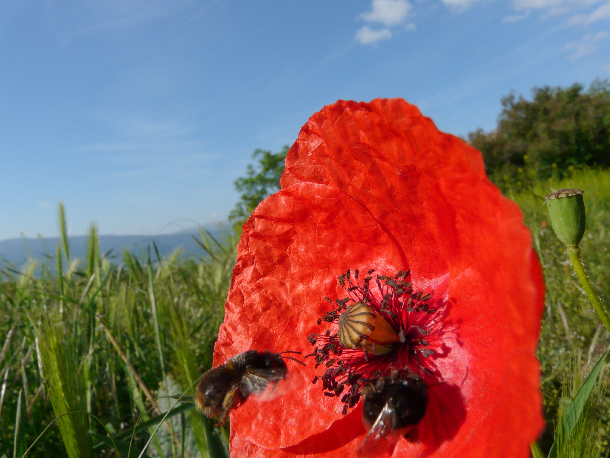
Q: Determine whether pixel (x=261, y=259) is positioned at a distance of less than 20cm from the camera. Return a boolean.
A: true
